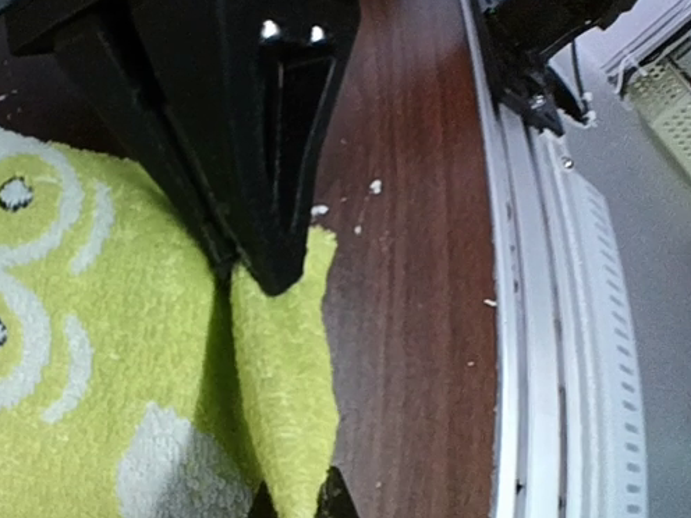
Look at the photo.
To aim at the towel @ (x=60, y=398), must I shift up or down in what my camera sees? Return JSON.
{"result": "up"}

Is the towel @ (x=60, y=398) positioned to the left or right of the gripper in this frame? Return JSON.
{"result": "left"}

